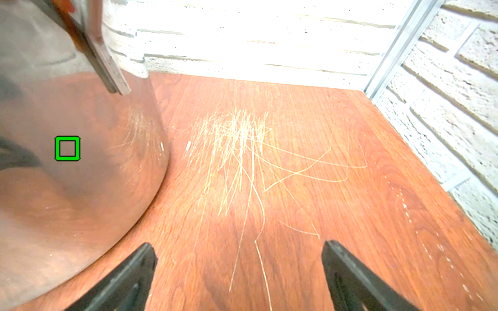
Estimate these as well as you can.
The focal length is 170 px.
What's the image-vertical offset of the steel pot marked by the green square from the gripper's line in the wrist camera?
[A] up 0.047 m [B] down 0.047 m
A

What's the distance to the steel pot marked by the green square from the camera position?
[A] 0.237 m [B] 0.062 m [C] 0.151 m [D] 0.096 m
D

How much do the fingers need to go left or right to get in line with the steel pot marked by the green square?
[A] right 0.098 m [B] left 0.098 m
B

